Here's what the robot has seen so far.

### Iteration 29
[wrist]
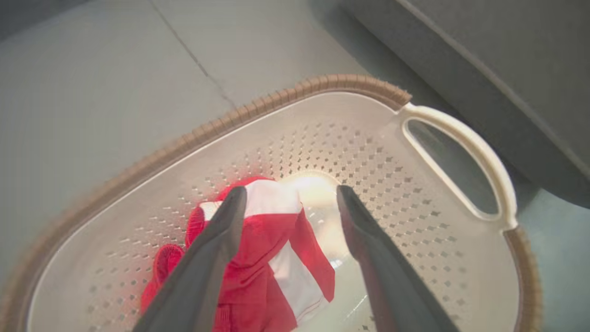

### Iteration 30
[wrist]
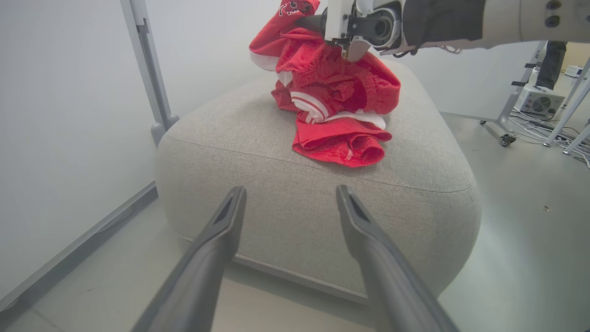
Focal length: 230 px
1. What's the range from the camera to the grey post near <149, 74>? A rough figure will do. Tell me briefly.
605 millimetres, roughly.
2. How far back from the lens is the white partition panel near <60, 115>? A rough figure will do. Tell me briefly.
Depth: 426 millimetres.
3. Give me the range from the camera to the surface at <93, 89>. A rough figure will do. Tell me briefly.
477 millimetres.
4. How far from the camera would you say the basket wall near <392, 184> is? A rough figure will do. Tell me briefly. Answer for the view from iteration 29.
Close to 203 millimetres.
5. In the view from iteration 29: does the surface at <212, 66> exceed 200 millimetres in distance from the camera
yes
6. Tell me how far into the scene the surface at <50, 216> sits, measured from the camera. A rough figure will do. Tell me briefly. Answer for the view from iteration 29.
Around 264 millimetres.
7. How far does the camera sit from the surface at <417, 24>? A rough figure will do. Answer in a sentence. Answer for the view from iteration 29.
I'd say 254 millimetres.
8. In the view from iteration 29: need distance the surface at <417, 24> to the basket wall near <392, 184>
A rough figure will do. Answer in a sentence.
It's about 199 millimetres.
